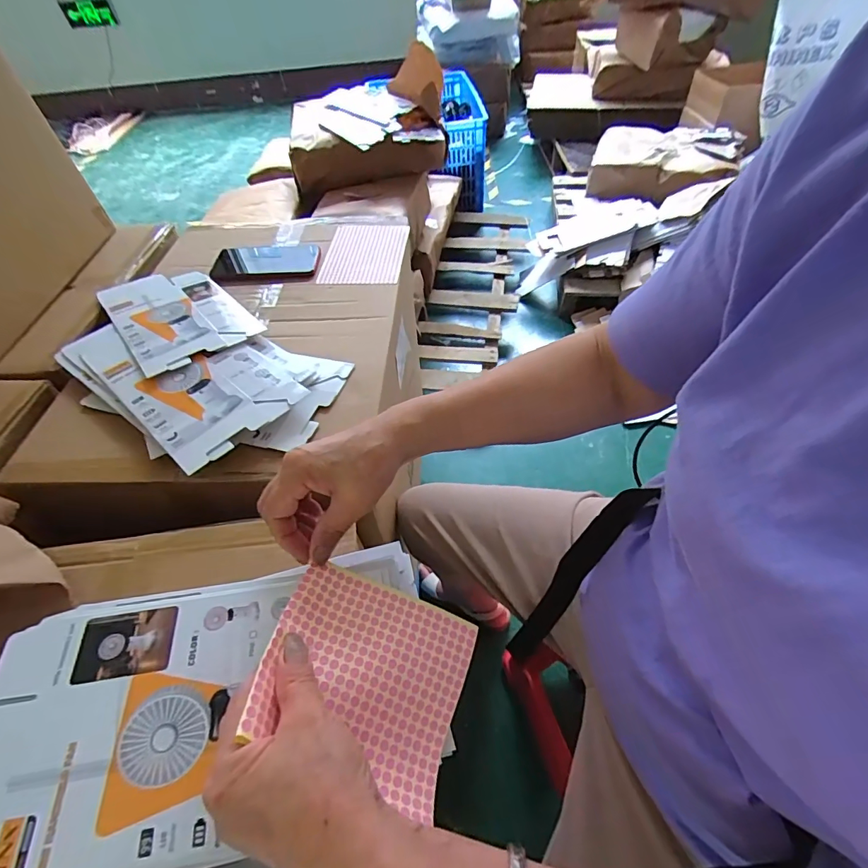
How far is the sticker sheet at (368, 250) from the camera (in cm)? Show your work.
Endpoints: (316, 283), (407, 227)
Actual size ≈ 16.8 cm
Size in pixels = √((407 − 316)² + (283 − 227)²) = 107 px
Focal length ≈ 450 px
Distance = focal length × actual size ÷ size in pixels = 450 × 16.8 ÷ 107 = 70.7 cm
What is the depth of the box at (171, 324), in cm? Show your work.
Endpoints: (97, 294), (264, 330)
Actual size ≈ 23.6 cm
Size in pixels = √((264 − 97)² + (330 − 294)²) = 171 px
Distance = focal length × actual size ÷ size in pixels = 450 × 23.6 ÷ 171 = 62.1 cm
